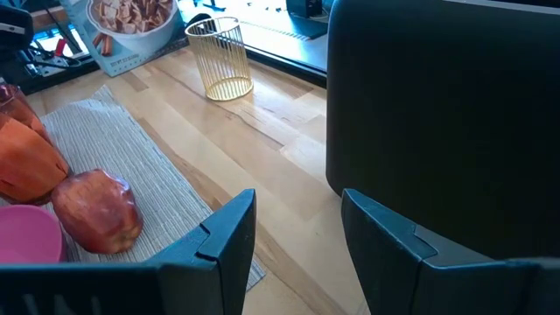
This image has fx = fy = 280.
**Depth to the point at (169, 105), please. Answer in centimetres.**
45.4 centimetres

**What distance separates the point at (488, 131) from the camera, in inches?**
4.8 inches

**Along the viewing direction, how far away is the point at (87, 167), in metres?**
0.355 metres

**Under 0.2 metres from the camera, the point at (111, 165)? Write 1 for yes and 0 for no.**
0

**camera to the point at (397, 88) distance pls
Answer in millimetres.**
152 millimetres

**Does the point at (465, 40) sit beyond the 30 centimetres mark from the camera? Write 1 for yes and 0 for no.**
0

